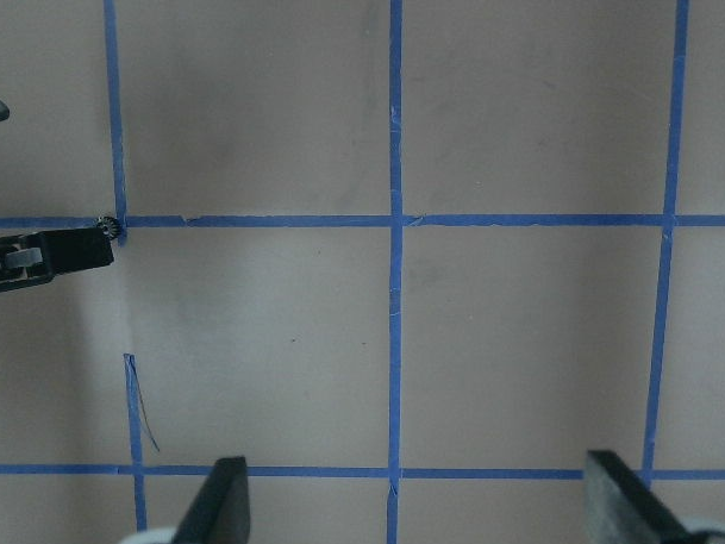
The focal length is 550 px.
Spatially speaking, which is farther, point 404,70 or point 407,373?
point 407,373

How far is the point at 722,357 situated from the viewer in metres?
0.499

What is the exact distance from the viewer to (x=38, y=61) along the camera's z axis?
48.1 centimetres

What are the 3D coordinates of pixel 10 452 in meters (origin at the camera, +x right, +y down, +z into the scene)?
(-0.342, 0.176, 0.542)

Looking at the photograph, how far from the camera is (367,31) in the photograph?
0.466 meters

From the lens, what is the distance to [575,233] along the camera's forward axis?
1.597ft

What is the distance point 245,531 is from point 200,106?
0.414m

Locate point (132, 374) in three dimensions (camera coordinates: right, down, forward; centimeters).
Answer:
(-21.6, 9.6, 52.4)

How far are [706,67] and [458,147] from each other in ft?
0.714

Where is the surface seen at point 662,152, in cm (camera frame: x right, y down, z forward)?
(25.9, -10.3, 47.2)

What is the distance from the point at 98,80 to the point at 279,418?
34.3 cm

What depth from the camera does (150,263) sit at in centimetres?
50.6

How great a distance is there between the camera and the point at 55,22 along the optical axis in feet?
1.559

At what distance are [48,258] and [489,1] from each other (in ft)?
1.272

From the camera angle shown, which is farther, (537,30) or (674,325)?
(674,325)

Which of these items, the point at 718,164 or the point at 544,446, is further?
the point at 544,446

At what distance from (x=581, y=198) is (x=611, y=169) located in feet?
0.114

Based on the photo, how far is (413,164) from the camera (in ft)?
1.584

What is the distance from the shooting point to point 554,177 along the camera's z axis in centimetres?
48.0

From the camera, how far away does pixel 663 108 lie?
466 millimetres

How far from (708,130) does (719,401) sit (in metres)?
0.247
